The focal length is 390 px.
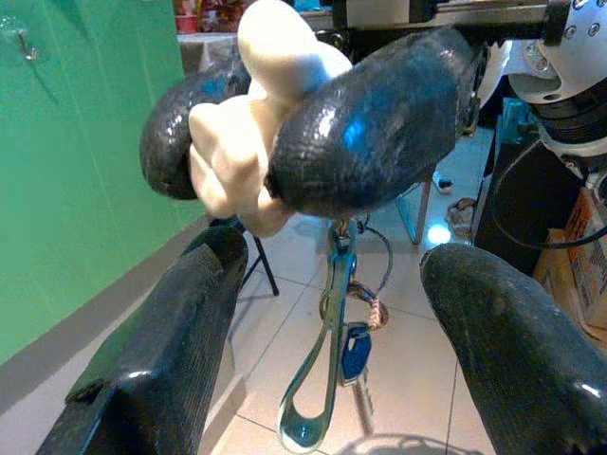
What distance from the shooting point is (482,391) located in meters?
0.076

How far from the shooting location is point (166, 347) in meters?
0.061

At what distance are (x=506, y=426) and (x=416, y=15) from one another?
0.106 metres

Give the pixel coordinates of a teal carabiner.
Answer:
(326, 351)

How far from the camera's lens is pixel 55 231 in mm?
451

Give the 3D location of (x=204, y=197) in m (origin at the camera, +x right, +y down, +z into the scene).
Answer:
(-0.019, -0.005, 0.071)

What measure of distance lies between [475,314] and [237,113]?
6.2 cm

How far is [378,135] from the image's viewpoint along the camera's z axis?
0.063 m

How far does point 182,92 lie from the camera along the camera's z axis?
0.263ft

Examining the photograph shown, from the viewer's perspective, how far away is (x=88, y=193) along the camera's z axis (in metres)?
0.484

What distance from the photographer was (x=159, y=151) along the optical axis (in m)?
0.073

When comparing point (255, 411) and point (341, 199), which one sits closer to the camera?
point (341, 199)

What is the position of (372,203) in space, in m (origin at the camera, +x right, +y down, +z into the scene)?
(0.011, -0.004, 0.065)

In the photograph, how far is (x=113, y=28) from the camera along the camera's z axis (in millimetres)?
478

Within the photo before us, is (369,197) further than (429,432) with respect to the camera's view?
No

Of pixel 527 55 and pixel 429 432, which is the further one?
pixel 429 432

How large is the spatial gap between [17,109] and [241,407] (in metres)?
0.852

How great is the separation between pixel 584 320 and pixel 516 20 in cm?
87.2
